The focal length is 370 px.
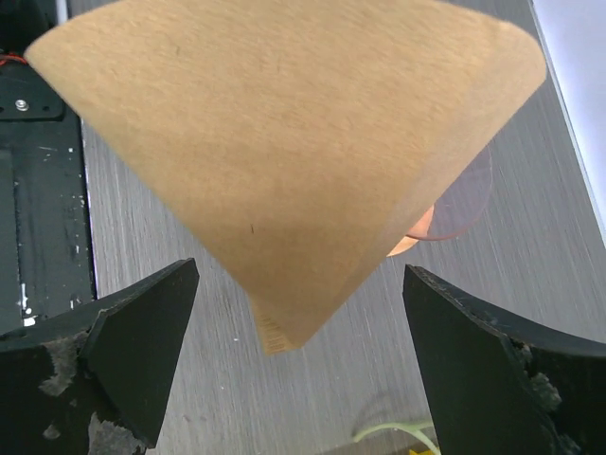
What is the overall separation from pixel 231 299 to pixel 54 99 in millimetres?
280

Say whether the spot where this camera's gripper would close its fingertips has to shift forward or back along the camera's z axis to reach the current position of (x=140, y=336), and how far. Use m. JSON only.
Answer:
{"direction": "back", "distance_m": 0.048}

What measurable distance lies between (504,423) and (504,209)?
51.6cm

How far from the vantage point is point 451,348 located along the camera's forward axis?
0.101m

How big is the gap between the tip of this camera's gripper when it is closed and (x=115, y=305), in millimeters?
71

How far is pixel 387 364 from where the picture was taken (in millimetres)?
432

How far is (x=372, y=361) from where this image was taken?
42.8 cm

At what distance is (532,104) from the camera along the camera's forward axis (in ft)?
1.916

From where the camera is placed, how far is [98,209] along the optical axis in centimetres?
38.1

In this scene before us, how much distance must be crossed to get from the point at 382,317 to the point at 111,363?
38.9 centimetres

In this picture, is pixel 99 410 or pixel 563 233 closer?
pixel 99 410

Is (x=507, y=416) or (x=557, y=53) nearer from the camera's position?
(x=507, y=416)

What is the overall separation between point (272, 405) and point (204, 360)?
85 millimetres

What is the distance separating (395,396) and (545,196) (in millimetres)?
375

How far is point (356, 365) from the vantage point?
422 millimetres

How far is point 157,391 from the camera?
114mm

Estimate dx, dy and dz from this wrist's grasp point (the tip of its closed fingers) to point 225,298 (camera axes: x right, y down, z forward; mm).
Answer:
(-82, 58, 248)

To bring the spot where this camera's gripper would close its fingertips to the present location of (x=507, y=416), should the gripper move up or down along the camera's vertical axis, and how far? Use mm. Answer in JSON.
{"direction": "down", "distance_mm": 20}

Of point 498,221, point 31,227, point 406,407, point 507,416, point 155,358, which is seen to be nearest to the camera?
point 507,416

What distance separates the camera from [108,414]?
0.085 meters

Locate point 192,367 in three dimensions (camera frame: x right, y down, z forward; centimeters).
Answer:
(-11.4, 14.2, 37.5)

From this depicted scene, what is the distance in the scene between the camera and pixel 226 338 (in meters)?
0.390

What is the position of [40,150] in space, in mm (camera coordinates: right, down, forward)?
(-270, -79, 375)

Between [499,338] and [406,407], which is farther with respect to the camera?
[406,407]

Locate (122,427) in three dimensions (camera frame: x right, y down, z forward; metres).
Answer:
(-0.045, 0.050, 0.092)

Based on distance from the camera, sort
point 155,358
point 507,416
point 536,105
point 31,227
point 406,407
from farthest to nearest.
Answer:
point 536,105 → point 406,407 → point 31,227 → point 155,358 → point 507,416

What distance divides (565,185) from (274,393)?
1.736 ft
